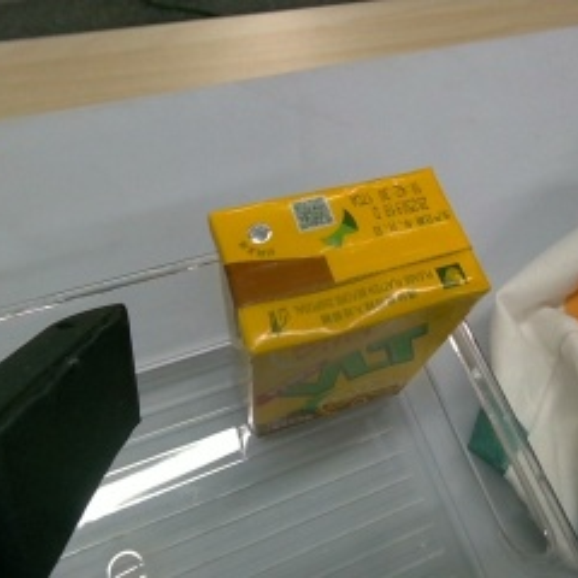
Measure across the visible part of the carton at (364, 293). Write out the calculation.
Real span: about 6.5 cm
Edges: (235, 323), (480, 268)
Apparent span = sqrt((480 - 235)^2 + (323 - 268)^2) = 251 px
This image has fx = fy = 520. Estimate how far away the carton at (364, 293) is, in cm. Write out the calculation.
Distance from the camera = focal length * real span / apparent span = 520 * 6.5 / 251 = 13.5 cm
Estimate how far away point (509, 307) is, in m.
0.234
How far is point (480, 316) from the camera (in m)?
0.263
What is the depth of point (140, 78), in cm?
31.8
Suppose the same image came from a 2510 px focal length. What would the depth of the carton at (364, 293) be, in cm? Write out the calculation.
Distance from the camera = focal length * real span / apparent span = 2510 * 6.5 / 251 = 65.0 cm
